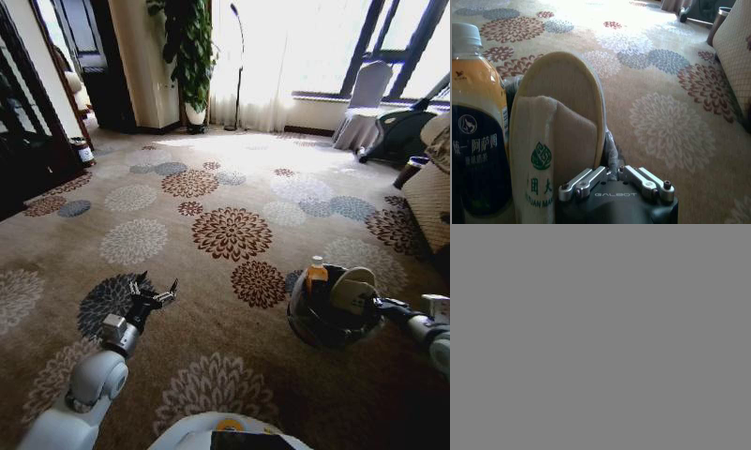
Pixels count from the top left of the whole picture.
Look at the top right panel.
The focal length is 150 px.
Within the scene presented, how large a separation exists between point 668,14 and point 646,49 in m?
1.172

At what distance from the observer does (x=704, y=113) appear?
90.0cm

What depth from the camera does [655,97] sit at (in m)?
0.963

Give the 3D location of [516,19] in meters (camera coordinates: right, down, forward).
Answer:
(-0.920, -0.754, 1.600)

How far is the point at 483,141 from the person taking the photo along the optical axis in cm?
16.9

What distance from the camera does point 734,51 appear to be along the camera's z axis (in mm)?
1048

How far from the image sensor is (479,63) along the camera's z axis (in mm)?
171

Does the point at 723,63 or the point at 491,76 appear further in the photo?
the point at 723,63

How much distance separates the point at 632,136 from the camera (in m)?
0.749

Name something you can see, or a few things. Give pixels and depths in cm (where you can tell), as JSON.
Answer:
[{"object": "bottle", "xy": [475, 116], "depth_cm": 16.3}, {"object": "slipper", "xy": [564, 107]}]

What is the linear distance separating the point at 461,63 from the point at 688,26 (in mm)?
2335

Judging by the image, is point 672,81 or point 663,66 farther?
point 663,66

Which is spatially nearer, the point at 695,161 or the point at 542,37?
the point at 695,161

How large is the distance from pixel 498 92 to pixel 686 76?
125.3 centimetres

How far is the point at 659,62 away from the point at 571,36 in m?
0.818

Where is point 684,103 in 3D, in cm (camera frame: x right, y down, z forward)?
(50.2, -5.1, 94.7)

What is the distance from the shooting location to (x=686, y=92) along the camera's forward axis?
3.349 feet

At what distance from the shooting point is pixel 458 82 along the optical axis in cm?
15.5
